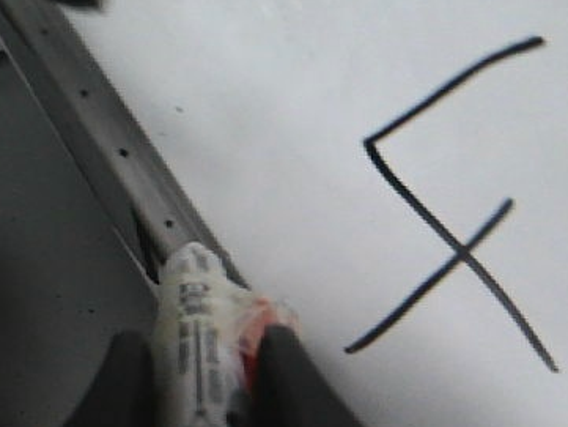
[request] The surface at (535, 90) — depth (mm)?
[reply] 206 millimeters
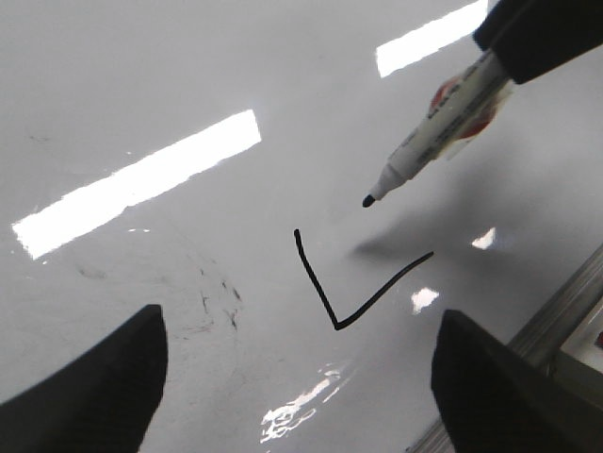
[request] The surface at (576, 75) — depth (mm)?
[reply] 380 millimeters
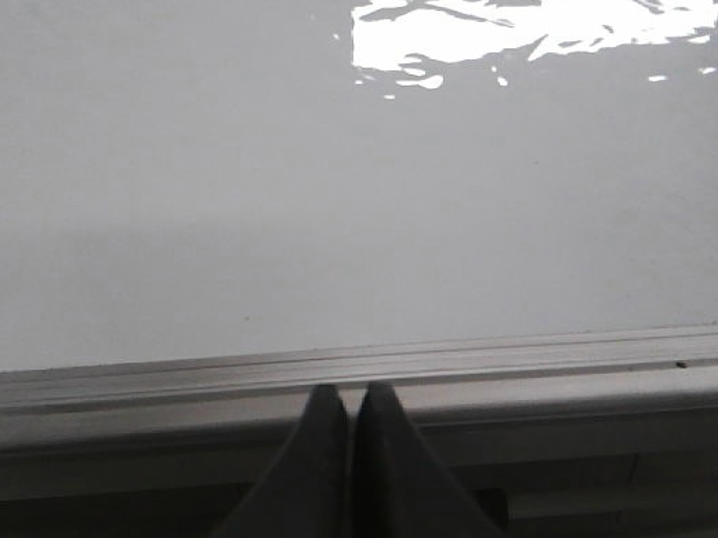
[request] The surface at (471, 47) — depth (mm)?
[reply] 192 millimeters
